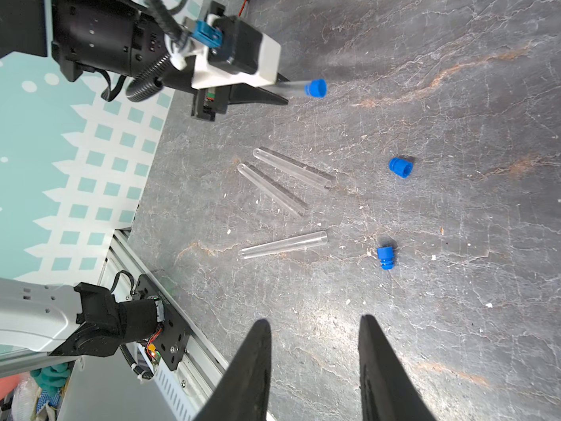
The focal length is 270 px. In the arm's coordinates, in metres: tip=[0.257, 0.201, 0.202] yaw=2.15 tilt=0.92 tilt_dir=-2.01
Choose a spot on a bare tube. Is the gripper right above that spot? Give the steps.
Bare tube: pixel (313, 239)
Where the gripper would land: (428, 298)
Error right in the image ≈ -0.125 m
Error up in the image ≈ 0.055 m
Image right, in the arm's axes = (cos(yaw), sin(yaw)) = (cos(2.15), sin(2.15)) = (-0.547, 0.837)
Image up, in the arm's axes = (-sin(yaw), cos(yaw)) = (-0.837, -0.547)
Move = error right × image right + error up × image up = -0.125 × (-0.547, 0.837) + 0.055 × (-0.837, -0.547) = (0.022, -0.135) m
New position = tip + move = (0.257, 0.201) + (0.022, -0.135) = (0.279, 0.066) m
Distance to move = √(0.022² + (-0.135)²) = 0.137 m
Lined up (within 0.02 m)? 0.137 ≥ 0.02, so no
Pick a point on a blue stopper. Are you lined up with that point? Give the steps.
Blue stopper: pixel (400, 165)
Where the gripper would land: (428, 298)
Error right in the image ≈ -0.012 m
Error up in the image ≈ 0.119 m
Image right, in the arm's axes = (cos(yaw), sin(yaw)) = (cos(2.15), sin(2.15)) = (-0.547, 0.837)
Image up, in the arm's axes = (-sin(yaw), cos(yaw)) = (-0.837, -0.547)
Move = error right × image right + error up × image up = -0.012 × (-0.547, 0.837) + 0.119 × (-0.837, -0.547) = (-0.093, -0.075) m
New position = tip + move = (0.257, 0.201) + (-0.093, -0.075) = (0.164, 0.126) m
Distance to move = √((-0.093)² + (-0.075)²) = 0.119 m
Lined up (within 0.02 m)? 0.119 ≥ 0.02, so no
